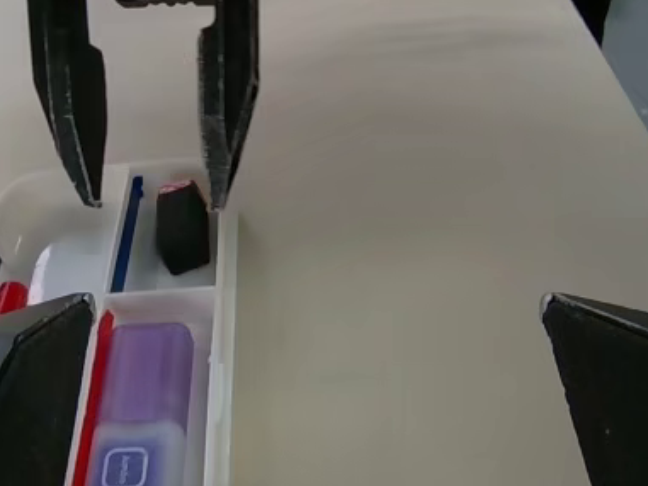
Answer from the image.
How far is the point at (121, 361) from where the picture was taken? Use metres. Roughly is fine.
Maybe 0.19 metres.
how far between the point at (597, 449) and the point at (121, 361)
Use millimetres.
The distance is about 139 millimetres.
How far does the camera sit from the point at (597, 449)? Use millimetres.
Looks like 92 millimetres.
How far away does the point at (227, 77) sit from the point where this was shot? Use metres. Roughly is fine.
Looks like 0.19 metres.
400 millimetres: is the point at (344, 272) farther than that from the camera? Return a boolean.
False
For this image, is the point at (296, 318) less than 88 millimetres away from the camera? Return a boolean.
False
